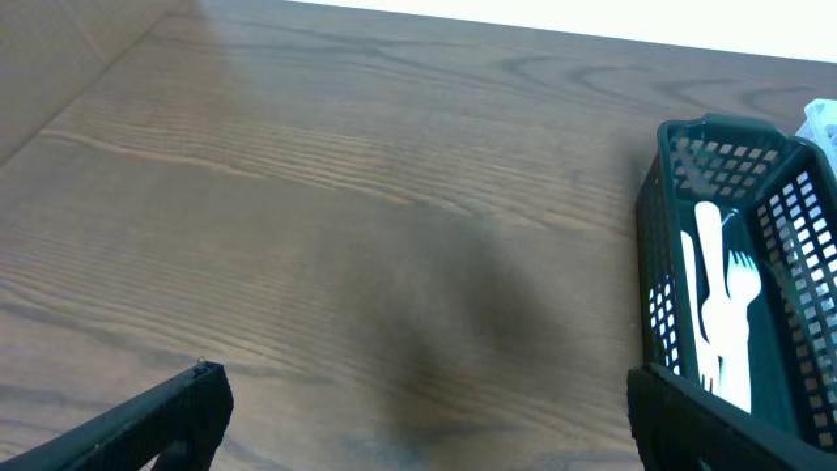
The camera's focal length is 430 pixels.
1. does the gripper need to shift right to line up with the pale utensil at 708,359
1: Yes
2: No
1
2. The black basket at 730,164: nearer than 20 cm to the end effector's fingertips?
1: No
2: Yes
1
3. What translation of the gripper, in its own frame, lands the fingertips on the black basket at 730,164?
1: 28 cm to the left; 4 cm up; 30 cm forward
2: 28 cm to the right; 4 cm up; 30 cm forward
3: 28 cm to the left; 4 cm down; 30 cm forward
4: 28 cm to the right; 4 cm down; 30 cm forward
4
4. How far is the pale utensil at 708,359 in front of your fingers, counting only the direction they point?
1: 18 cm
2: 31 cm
1
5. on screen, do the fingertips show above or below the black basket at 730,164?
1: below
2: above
1
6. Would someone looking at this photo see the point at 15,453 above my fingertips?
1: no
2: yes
1
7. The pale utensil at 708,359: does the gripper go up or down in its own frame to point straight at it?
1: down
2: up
1
